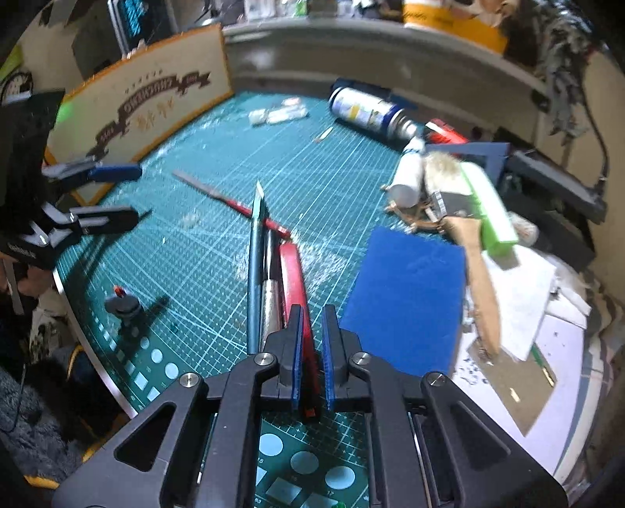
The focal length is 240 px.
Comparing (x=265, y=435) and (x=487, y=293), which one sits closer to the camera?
(x=265, y=435)

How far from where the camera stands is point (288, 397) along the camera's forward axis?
0.213ft

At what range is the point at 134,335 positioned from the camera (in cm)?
14.1

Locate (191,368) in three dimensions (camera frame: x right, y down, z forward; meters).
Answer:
(-0.078, 0.076, 0.131)

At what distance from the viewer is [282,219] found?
0.20m

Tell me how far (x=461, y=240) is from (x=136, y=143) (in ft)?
1.34

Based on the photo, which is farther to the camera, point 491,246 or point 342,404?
point 491,246

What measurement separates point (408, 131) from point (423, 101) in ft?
0.48

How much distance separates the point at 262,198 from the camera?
0.20 metres

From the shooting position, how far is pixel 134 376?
124 mm

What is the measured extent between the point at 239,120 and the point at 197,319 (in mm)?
285

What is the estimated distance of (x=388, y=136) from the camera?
0.24 meters

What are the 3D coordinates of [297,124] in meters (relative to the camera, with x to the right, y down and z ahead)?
(-0.017, -0.166, 0.285)

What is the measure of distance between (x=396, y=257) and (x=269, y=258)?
0.09 m

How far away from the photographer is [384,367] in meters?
0.07

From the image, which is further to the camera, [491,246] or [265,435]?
[491,246]

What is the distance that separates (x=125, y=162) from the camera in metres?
0.25

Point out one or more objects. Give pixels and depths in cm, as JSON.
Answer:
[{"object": "green box", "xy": [490, 207], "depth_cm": 16.3}, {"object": "brush", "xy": [469, 235], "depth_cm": 16.1}, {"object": "red-handled flat file", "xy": [239, 207], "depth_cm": 20.2}, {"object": "blue sheet", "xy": [406, 293], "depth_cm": 14.7}, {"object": "green cutting mat", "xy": [219, 156], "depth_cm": 25.5}, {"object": "craft knife", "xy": [256, 242], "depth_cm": 17.0}]
